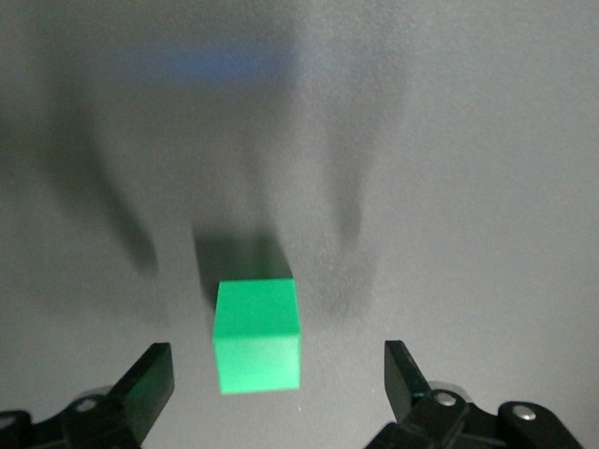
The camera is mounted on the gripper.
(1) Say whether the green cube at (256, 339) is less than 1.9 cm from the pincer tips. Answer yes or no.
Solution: No
